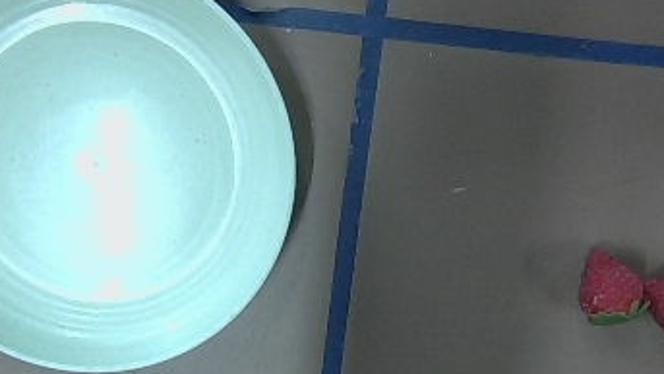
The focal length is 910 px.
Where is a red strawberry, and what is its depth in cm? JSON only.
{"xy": [612, 285], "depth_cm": 43.1}
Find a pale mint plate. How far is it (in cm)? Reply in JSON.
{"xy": [82, 154], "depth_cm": 43.9}
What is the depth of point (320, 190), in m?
0.447
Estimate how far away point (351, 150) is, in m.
0.443
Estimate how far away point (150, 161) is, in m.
0.440
